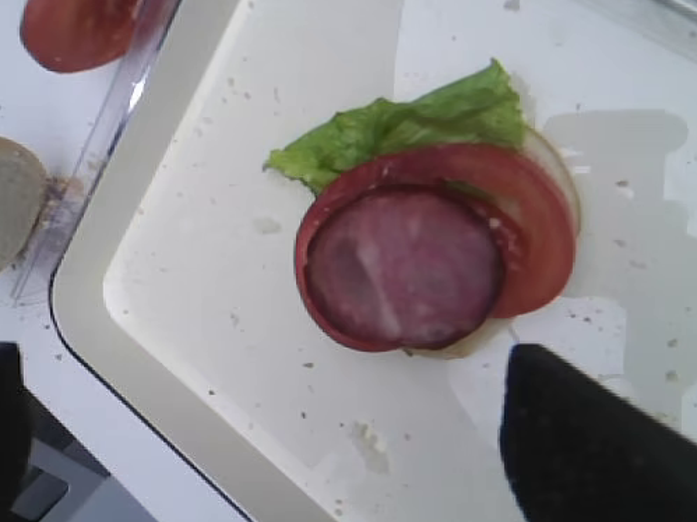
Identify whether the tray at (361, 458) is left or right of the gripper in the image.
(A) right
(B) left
(A)
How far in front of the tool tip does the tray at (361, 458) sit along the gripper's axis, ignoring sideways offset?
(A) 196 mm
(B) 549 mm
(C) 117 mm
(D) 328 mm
(C)
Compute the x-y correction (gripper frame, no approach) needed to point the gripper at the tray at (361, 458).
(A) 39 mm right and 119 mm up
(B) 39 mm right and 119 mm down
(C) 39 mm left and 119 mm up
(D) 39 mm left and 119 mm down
(B)
